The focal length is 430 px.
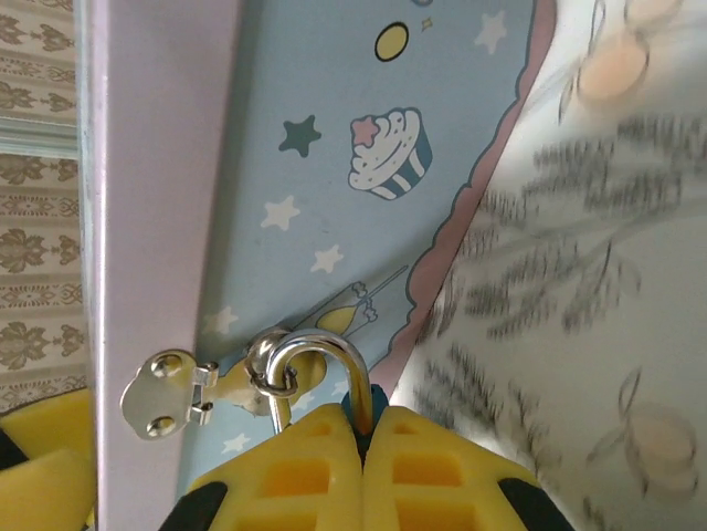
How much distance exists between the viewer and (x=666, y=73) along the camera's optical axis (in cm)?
6.6

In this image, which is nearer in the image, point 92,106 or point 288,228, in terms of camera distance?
point 92,106

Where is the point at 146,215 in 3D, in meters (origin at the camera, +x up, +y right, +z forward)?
(0.007, -0.031, 0.064)

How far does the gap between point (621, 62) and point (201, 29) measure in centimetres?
6.6

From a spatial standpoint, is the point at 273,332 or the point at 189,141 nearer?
the point at 189,141

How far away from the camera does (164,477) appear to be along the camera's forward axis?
0.10 m

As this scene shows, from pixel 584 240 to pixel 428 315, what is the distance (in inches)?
1.79

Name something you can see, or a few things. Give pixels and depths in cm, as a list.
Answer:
- hasp [166,393]: 8.2 cm
- padlock [370,401]: 8.8 cm

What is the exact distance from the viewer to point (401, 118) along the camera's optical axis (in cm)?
7.6

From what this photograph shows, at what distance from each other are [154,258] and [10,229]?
0.76m

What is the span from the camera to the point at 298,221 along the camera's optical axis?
7.8cm

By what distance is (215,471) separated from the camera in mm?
67

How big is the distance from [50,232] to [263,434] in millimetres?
734

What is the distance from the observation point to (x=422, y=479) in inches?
2.87

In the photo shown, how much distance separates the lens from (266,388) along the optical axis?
8.7 cm

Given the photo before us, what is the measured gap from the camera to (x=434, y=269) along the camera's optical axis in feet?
0.34

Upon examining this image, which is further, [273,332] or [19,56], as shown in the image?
[19,56]

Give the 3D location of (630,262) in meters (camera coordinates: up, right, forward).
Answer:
(0.000, 0.045, 0.071)
